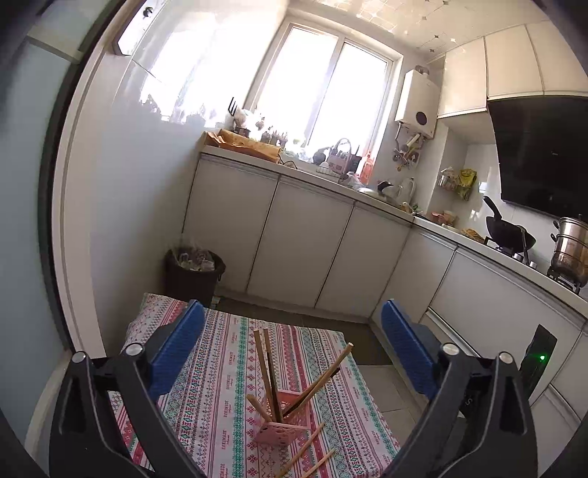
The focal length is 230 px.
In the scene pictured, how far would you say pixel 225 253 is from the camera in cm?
110.9

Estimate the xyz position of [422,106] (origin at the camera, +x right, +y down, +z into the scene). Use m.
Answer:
(1.015, -1.062, 1.347)

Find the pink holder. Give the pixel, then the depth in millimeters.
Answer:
[281,419], 295 millimeters

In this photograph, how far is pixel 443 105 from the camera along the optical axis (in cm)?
117.5

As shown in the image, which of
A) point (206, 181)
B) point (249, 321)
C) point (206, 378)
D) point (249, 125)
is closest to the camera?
point (206, 378)

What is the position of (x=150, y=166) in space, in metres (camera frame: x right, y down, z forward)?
(-0.409, -0.212, 0.527)

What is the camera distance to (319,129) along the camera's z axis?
1.622 metres

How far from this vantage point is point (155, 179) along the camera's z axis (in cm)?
59.2

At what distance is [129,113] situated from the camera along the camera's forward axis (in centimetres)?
32.8

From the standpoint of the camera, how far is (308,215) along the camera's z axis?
3.626ft

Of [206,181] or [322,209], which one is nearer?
[206,181]

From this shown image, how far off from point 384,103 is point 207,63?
1561mm

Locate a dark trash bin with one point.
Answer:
(194,274)

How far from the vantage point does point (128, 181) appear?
0.432 m

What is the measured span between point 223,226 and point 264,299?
1.493ft

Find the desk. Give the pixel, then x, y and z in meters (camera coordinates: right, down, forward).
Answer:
[221,371], at (-0.159, 0.284, 0.416)

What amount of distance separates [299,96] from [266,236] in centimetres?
120.3

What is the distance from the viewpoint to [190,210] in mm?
1023

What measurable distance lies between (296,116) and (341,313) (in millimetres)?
1460

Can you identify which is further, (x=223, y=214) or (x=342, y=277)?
(x=342, y=277)
